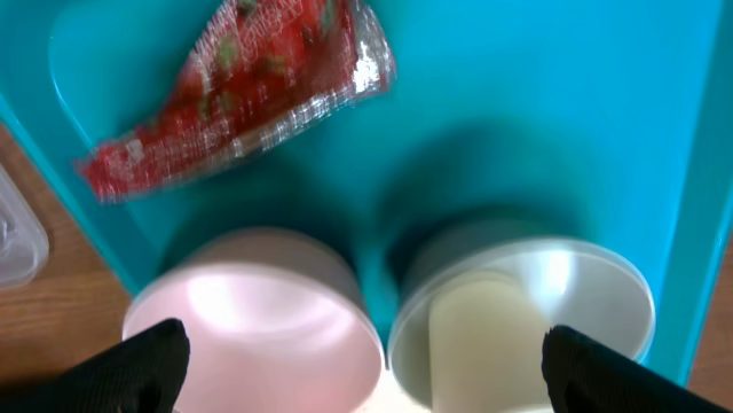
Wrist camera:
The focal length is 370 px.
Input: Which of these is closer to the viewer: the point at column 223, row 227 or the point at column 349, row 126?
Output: the point at column 349, row 126
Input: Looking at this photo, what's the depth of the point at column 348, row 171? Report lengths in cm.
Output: about 17.7 cm
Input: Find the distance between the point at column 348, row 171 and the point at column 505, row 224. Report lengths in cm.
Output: about 8.2 cm
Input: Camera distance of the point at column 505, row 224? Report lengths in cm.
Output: about 18.5 cm
